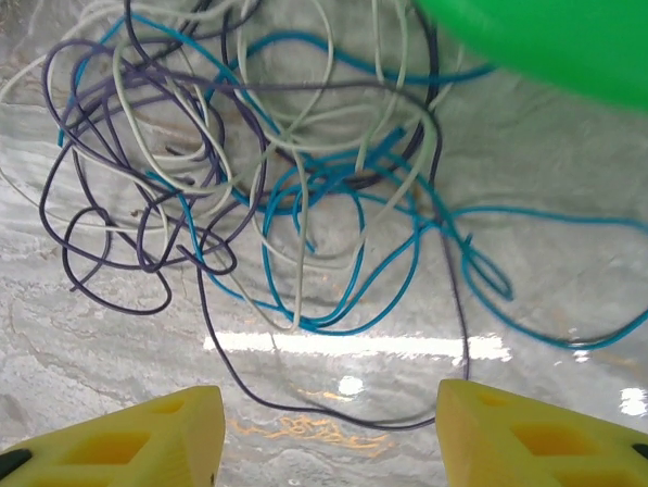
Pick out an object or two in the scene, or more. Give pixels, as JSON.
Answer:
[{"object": "cables", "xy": [270, 165]}]

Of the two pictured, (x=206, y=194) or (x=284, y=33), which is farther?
(x=206, y=194)

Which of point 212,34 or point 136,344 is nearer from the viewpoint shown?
point 212,34

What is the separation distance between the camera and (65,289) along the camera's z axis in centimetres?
21.3

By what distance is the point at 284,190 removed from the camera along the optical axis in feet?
0.553

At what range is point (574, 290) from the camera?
0.494 ft

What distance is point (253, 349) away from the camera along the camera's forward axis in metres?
0.191

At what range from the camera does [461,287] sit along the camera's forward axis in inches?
6.33

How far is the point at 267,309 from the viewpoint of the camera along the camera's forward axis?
0.607ft

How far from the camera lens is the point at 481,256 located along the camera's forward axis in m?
0.157

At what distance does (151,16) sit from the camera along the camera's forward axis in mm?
172

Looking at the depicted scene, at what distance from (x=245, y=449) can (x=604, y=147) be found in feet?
0.642

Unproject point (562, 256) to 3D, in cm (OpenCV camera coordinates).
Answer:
(8.5, 0.4, 14.9)

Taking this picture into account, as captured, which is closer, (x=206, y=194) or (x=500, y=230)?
(x=500, y=230)

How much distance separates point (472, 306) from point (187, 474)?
12.0cm

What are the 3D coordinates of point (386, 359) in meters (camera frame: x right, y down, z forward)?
(0.026, 0.048, 0.175)

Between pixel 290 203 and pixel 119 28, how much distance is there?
0.104 meters

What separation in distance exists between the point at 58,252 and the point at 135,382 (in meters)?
0.075
